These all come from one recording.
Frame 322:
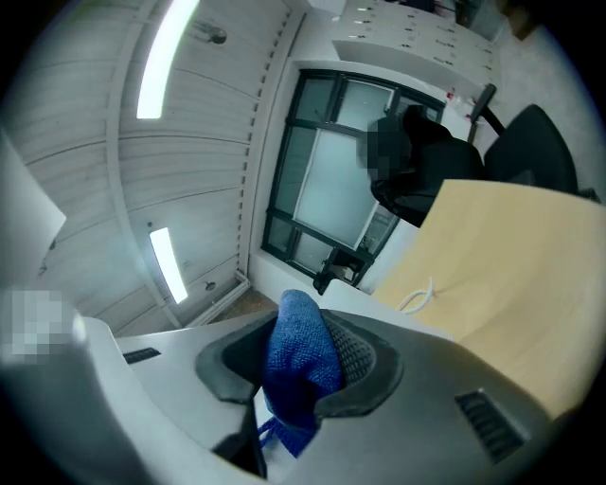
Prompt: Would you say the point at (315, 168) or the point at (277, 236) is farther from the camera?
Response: The point at (277, 236), I'd say.

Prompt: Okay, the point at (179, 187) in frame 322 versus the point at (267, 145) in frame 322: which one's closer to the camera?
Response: The point at (179, 187) in frame 322 is the nearer one.

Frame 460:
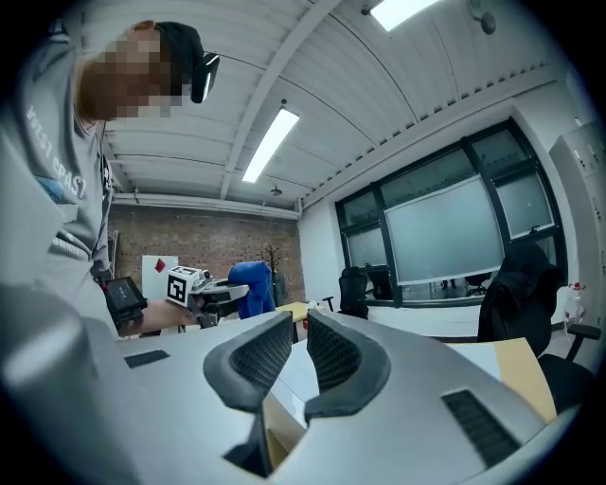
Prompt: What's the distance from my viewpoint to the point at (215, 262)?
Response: About 8.3 feet.

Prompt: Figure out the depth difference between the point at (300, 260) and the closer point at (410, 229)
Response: The point at (300, 260) sits 5.6 feet further back.

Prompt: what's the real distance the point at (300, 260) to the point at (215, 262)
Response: The distance is about 6.6 feet.

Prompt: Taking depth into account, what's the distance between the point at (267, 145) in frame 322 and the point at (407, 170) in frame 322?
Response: 7.2 feet

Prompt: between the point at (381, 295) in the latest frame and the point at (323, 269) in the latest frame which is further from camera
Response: My answer is the point at (323, 269) in the latest frame.

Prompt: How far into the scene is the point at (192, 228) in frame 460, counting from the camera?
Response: Its depth is about 7.9 feet.

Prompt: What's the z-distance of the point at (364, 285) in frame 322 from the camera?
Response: The camera is 7.9 feet from the point at (364, 285) in frame 322.

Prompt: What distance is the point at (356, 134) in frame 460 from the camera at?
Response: 5.5 feet.

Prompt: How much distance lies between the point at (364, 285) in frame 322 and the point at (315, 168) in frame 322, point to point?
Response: They're about 7.3 feet apart.

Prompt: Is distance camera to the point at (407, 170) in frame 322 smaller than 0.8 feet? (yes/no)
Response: no

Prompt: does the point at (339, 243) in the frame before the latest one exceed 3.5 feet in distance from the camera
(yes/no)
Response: yes

